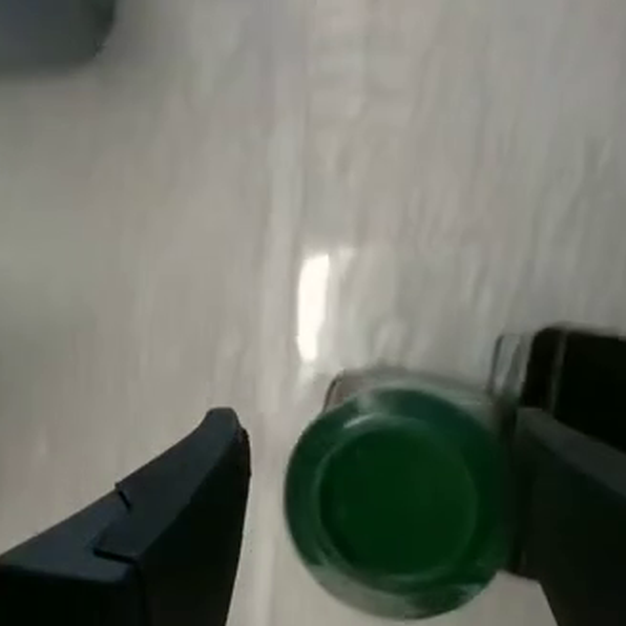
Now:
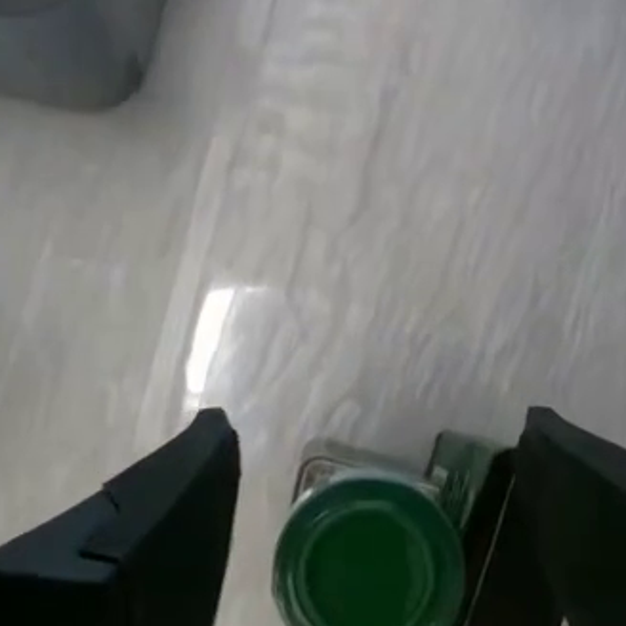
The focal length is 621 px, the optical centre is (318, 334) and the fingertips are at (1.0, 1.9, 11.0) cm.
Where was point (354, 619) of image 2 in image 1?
[383, 558]
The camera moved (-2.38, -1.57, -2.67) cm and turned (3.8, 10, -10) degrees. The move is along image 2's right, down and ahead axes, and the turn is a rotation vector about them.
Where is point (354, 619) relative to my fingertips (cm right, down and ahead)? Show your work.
Match in image 1: (383, 558)
Lens distortion: small
With the camera's turn undone = (383, 558) rotated by (-3.8, -10, 10) degrees = (230, 605)
Shift in x = 230 - 354 = -124 px
Pixels from centre = 230 - 318 = -88 px
Depth = (focal length * move right - pixels from centre * move ahead) / shift = (621 * (-2.38) - (-88) * (-2.67)) / (-124) = (-1477.98 - 234.96) / (-124) = -1712.94 / (-124) = 13.8 cm
Right of the camera = (x - centre x) * depth / focal length = (354 - 318) * 13.8 / 621 = 0.8 cm
Down from the camera = (y - centre y) * depth / focal length = (619 - 334) * 13.8 / 621 = 6.3 cm
Offset = (right, down, depth) - fingertips = (0.8, 6.3, 13.8) - (1.0, 1.9, 11.0) = (-0.2, 4.4, 2.8) cm
Would the fingertips close on that exact spot? no
